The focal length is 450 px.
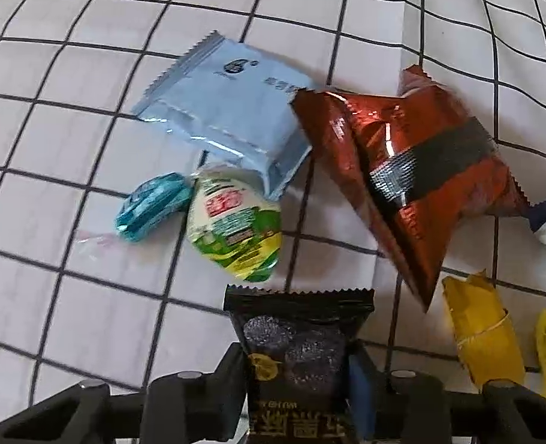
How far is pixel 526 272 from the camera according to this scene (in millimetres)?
192

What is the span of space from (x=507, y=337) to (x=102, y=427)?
14.2 centimetres

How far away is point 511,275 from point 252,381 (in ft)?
0.460

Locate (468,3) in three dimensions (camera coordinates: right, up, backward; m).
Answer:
(0.123, 0.143, -0.245)

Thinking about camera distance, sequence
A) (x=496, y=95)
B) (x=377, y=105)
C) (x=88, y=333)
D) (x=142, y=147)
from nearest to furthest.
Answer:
(x=377, y=105) < (x=88, y=333) < (x=142, y=147) < (x=496, y=95)

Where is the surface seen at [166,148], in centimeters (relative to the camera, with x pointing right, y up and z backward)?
(-4.8, 3.3, -19.6)

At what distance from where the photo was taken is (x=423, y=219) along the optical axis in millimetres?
139

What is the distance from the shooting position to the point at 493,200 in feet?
0.531

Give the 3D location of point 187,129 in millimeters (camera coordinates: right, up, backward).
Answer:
(-37, 40, -188)

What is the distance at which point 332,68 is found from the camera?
0.217 m

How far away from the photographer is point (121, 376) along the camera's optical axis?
0.539 ft

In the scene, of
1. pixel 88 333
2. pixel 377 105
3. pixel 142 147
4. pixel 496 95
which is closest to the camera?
pixel 377 105

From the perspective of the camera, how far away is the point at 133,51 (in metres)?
0.211

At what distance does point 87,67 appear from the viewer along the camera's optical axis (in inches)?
8.12

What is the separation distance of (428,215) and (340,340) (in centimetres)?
5.0

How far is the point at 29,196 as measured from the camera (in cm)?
18.3

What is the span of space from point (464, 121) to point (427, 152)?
2.9 cm

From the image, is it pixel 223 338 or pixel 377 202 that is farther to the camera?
pixel 223 338

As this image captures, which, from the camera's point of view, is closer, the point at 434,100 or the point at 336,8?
the point at 434,100

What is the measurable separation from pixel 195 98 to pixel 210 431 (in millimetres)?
145

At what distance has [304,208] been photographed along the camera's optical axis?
0.628 feet

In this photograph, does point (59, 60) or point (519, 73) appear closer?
point (59, 60)

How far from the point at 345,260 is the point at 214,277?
55 millimetres
